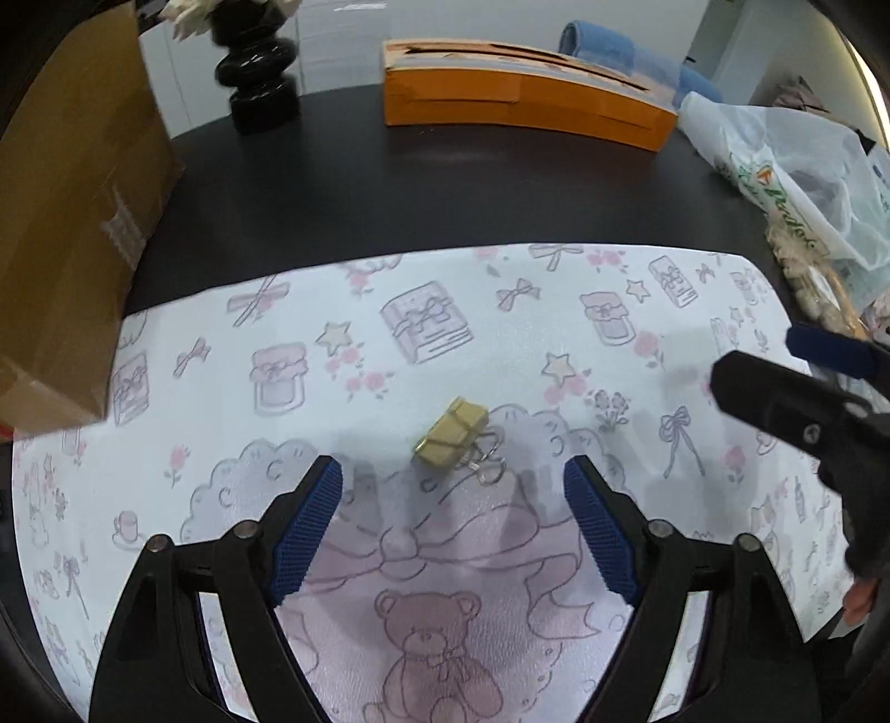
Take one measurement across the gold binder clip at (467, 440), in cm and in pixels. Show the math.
Real size ≈ 2.9 cm
Opposite edges: (456, 467), (482, 406)
Size in the image = √((482 − 456)² + (467 − 406)²) = 66 px
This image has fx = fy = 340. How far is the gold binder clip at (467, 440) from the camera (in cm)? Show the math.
Distance = focal length × real size ÷ size in the image = 340 × 2.9 ÷ 66 = 14.9 cm
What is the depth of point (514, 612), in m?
0.120
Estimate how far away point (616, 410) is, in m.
0.164
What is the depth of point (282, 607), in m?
0.110
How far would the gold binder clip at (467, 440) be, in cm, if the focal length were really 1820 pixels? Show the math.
Distance = focal length × real size ÷ size in the image = 1820 × 2.9 ÷ 66 = 80.0 cm
